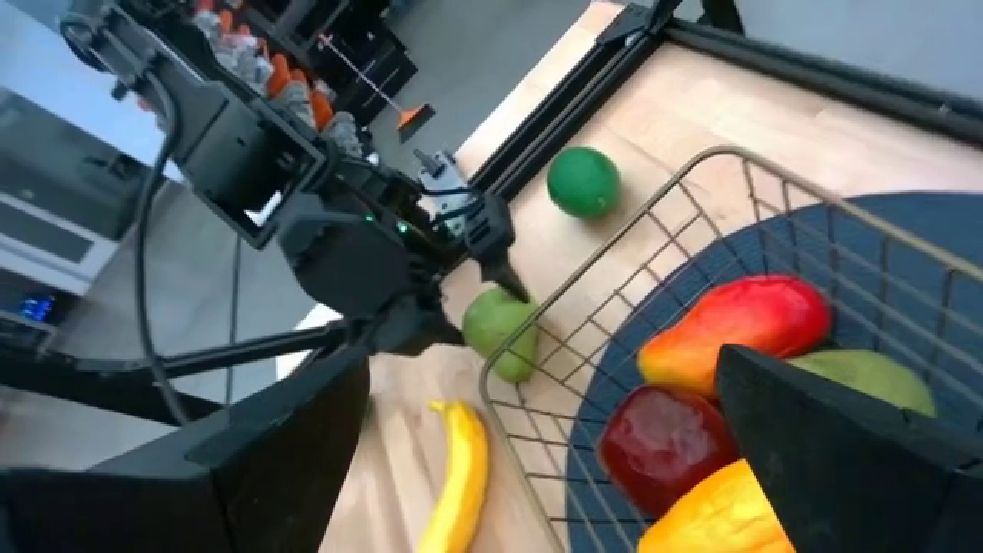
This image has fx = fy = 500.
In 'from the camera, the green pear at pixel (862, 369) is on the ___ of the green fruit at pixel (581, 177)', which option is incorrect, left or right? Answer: Left.
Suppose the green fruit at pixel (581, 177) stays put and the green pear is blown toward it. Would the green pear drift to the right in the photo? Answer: No.
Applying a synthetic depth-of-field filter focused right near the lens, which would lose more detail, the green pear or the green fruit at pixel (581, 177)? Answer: The green fruit.
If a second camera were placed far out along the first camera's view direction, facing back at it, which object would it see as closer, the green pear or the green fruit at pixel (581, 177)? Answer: The green fruit.
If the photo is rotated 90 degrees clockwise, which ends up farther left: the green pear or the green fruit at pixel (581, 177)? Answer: The green pear.
